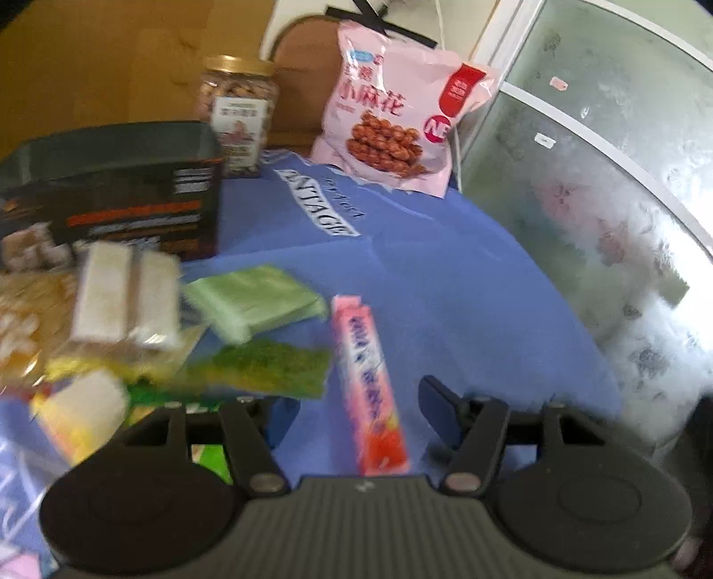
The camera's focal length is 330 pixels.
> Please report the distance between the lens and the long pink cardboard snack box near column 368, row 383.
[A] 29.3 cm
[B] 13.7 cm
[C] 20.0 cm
C
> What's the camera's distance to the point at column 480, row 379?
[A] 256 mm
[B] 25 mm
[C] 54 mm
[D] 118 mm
A
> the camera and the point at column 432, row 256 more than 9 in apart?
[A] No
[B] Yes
B
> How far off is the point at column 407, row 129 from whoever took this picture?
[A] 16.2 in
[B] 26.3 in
A
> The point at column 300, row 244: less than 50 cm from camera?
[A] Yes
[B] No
A
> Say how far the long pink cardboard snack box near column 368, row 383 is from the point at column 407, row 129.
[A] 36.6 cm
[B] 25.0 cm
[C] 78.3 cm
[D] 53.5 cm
A
